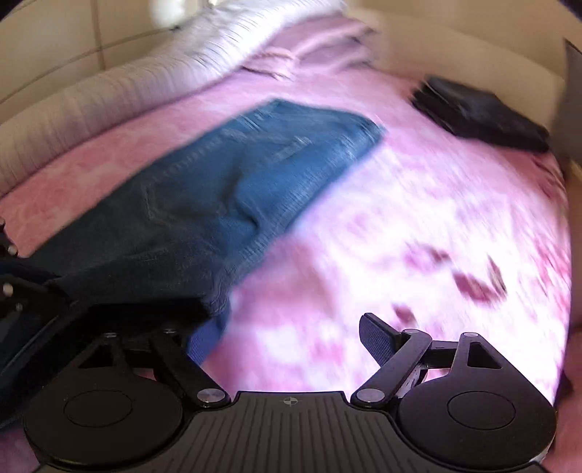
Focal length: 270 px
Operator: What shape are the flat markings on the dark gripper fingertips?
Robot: Round, like circles
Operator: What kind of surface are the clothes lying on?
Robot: They are lying on a pink sheet with a floral-looking pattern.
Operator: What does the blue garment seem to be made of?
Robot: Denim
Operator: How far away does the point at column 250, row 88 sit from the point where this was shot? [mm]
Robot: Approximately 483 mm.
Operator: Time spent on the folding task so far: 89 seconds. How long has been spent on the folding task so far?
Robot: 89 seconds
Operator: Depth of the spot at column 226, row 43 from the viewer? [mm]
Robot: Approximately 522 mm.
Operator: Between the spot at column 226, row 43 and the point at column 343, row 79, how far is it? [mm]
Robot: Approximately 310 mm.
